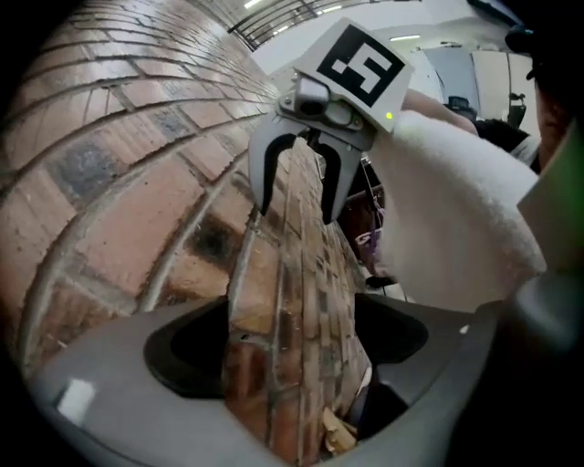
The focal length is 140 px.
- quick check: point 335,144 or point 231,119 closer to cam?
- Should be point 335,144.
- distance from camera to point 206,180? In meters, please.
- About 0.130 m.
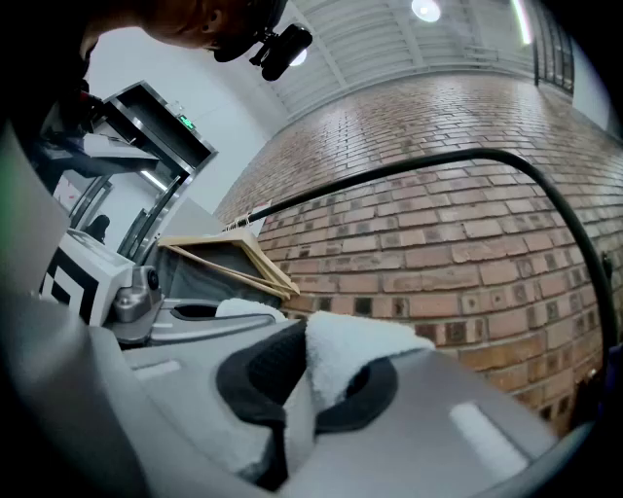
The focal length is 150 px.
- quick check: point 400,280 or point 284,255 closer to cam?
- Should be point 400,280.
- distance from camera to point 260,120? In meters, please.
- About 2.740 m.
